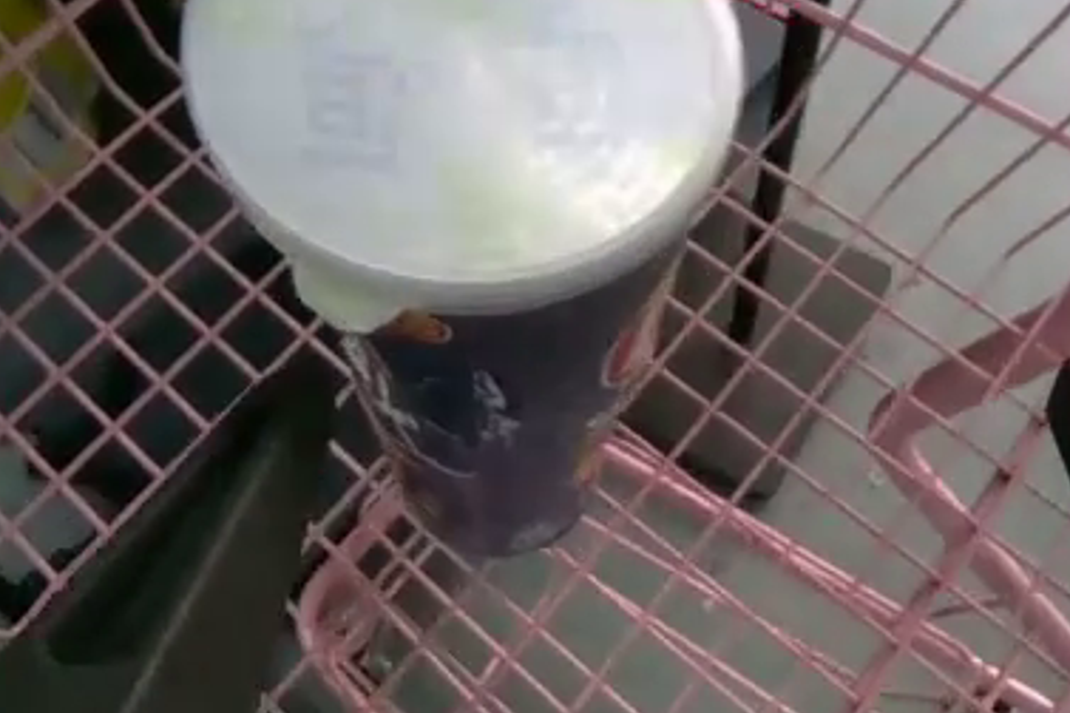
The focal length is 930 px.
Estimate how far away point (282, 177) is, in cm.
12.0
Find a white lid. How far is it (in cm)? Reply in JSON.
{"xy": [464, 72], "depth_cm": 12.8}
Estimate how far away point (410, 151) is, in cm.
12.4
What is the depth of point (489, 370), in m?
0.147
